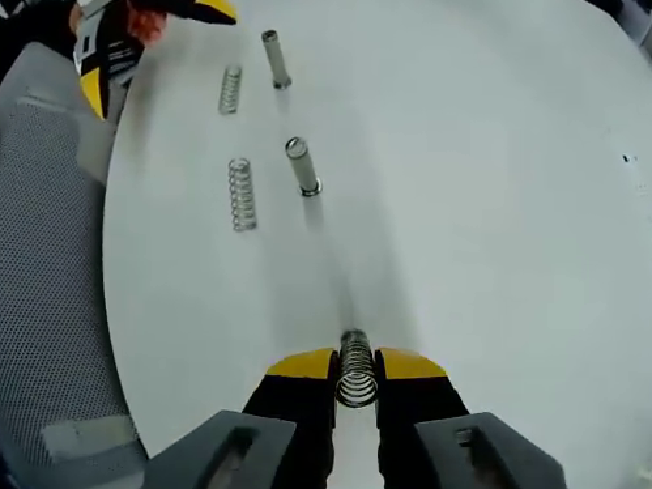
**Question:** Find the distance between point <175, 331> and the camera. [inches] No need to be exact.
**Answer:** The depth is 7 inches.

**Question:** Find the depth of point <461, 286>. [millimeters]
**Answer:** About 165 millimeters.

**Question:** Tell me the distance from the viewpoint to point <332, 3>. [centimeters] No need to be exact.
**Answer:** That's 24 centimeters.

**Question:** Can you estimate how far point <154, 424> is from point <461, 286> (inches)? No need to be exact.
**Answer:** Roughly 10 inches.

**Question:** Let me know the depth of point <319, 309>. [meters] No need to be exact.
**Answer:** About 0.17 meters.

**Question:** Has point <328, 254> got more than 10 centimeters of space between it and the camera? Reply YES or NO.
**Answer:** YES

